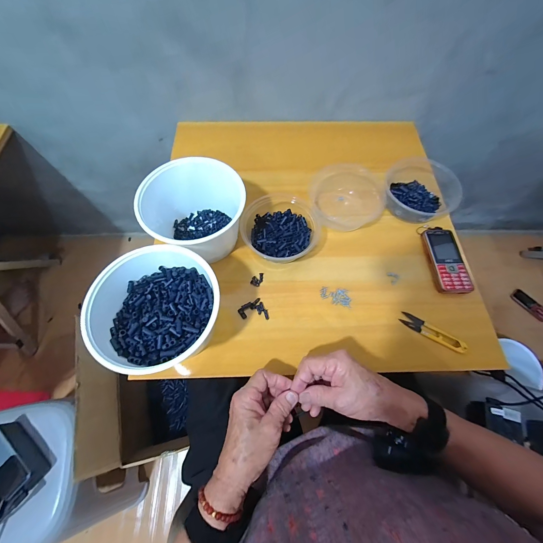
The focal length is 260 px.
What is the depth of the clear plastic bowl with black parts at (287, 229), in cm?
48.1
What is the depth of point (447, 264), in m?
0.466
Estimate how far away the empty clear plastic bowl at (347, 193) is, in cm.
52.9
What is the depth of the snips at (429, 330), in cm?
42.9
